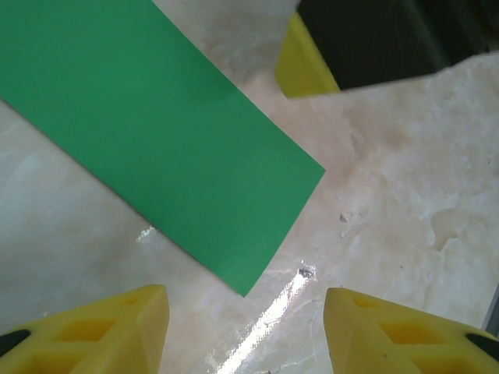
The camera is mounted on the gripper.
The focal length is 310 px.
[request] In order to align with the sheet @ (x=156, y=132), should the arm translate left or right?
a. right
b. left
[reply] b
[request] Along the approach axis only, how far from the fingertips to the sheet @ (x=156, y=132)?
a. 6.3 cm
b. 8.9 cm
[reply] b
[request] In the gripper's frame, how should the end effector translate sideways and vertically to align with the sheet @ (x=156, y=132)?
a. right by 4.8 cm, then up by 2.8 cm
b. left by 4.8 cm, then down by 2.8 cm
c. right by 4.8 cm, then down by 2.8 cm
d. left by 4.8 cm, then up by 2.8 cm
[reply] d
